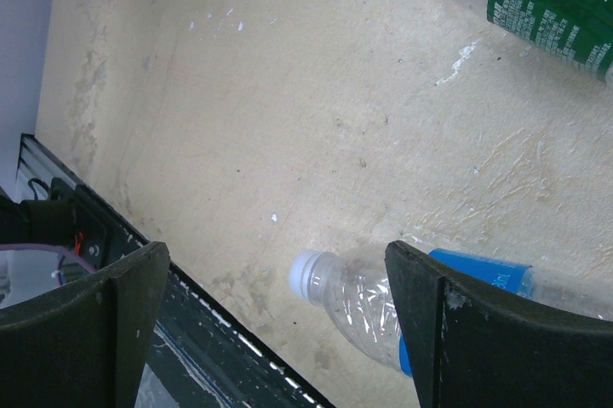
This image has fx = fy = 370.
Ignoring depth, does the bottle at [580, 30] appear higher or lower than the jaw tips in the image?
Higher.
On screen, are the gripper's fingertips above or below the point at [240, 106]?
Below.
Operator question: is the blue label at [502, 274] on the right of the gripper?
Yes.
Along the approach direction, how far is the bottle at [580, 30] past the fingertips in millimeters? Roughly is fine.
Approx. 48 millimeters.
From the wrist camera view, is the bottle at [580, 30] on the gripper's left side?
No.
